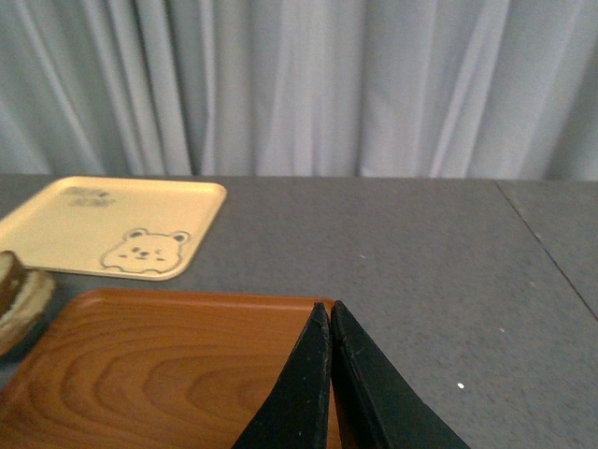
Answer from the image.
[request] Depth of pixel (94, 122) from the viewer? Use cm. Return JSON.
[reply] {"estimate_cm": 63.9}
[request] From the camera's point of view, is pixel (513, 430) or pixel (566, 26) farther away? Return JSON.
[reply] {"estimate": "pixel (566, 26)"}
[request] From where this photo was taken, how far away is pixel (565, 111)? Use cm. Return JSON.
[reply] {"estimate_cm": 58.7}
[request] How much distance separates the camera from pixel (297, 271)? Use cm. Return JSON.
[reply] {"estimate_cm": 45.4}
[request] Taking depth into account, what's the distance between pixel (94, 122) and pixel (513, 430)? Use cm. Return JSON.
[reply] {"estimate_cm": 71.8}
